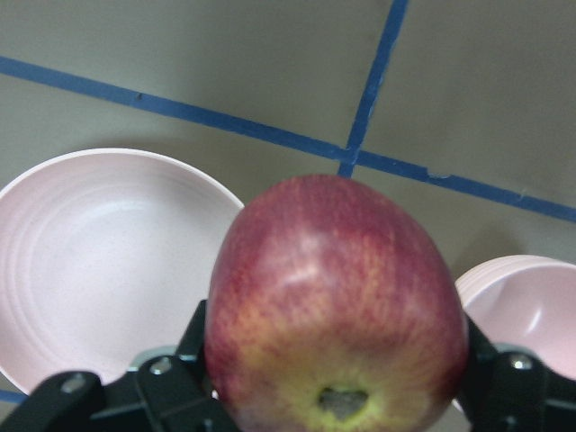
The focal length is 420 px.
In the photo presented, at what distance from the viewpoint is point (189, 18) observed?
0.247m

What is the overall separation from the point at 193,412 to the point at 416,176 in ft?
0.770

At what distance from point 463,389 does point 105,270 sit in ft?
0.786

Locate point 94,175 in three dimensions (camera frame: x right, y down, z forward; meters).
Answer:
(-0.122, -0.023, 0.254)

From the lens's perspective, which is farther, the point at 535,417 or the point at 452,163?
the point at 452,163

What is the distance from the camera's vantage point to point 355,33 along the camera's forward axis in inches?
10.05

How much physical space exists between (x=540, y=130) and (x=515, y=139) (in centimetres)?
1.8

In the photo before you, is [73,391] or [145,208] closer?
[73,391]

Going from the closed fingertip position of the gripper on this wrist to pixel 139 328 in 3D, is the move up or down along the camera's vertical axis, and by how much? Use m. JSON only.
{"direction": "down", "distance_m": 0.042}

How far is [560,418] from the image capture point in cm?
9.5

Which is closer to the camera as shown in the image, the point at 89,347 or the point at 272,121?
the point at 272,121

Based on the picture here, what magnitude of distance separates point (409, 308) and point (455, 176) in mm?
213

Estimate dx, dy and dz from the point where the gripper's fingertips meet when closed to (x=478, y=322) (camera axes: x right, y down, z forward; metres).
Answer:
(0.128, 0.044, 0.162)

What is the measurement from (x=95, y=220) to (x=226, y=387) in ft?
0.678

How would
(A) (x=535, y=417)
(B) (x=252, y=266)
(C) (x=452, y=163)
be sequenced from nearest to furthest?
(A) (x=535, y=417), (B) (x=252, y=266), (C) (x=452, y=163)

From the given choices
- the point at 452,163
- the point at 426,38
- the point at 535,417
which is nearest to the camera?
the point at 535,417

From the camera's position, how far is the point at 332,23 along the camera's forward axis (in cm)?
25.3

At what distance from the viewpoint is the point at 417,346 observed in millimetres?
95

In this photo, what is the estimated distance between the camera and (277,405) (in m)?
0.099

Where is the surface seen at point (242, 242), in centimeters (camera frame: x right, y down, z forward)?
(-1.4, 0.7, 10.8)

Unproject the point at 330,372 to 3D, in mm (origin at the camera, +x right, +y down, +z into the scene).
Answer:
(8, 35, 95)

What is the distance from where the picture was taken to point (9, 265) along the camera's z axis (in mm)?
269

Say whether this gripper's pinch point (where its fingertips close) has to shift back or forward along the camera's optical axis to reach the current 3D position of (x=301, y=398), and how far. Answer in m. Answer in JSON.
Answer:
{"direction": "back", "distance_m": 0.062}

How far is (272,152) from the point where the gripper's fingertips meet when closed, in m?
0.141

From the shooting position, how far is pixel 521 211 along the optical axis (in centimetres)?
29.5

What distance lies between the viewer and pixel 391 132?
0.898ft

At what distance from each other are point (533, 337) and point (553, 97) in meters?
0.176
